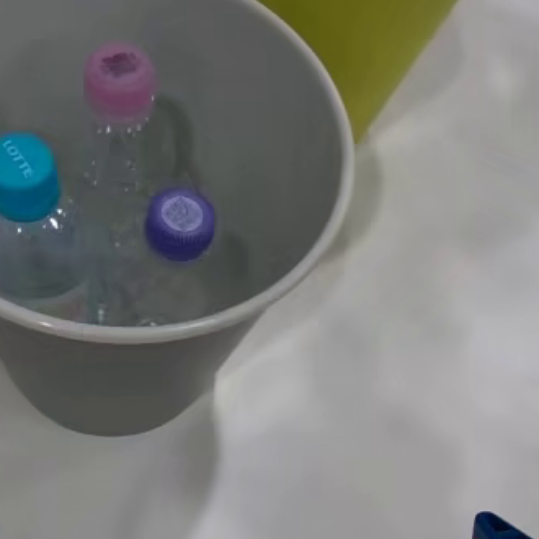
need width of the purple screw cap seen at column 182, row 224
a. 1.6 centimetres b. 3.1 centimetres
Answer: b
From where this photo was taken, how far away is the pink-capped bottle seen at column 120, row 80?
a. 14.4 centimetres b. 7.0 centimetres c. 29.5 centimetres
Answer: c
